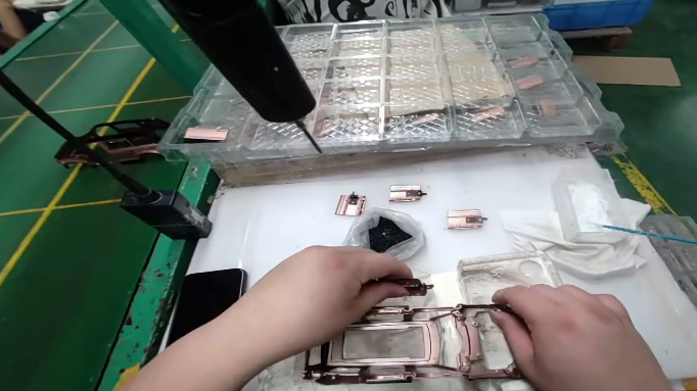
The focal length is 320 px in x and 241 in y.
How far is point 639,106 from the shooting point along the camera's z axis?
151.8 centimetres

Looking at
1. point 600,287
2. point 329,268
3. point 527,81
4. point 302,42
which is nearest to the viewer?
point 329,268

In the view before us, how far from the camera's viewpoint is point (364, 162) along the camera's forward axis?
0.56m

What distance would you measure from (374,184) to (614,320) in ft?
1.21

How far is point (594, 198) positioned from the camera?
14.71 inches

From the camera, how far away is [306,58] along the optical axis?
0.60 metres

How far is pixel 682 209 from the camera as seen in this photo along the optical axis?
110.5 centimetres

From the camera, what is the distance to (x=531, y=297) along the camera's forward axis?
222mm

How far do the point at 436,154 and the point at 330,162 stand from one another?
17.0 centimetres

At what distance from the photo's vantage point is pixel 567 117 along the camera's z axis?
39.3 centimetres

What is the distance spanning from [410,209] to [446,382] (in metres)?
0.27

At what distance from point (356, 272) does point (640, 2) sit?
2574mm

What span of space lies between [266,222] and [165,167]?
29.6 cm

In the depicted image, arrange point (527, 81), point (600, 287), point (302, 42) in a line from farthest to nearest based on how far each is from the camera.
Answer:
point (302, 42), point (527, 81), point (600, 287)

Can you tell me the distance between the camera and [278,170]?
51.9cm

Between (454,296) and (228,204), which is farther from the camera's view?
(228,204)

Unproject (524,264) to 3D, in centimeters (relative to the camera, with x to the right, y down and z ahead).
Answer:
(18.0, 9.3, 29.5)

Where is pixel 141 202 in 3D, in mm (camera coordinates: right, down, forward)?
(-227, 15, 420)

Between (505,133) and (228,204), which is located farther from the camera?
(228,204)

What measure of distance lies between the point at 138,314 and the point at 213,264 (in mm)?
112

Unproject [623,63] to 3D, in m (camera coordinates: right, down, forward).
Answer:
(1.519, -0.984, 1.633)

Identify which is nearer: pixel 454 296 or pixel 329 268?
pixel 329 268

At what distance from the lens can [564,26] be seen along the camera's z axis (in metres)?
1.69
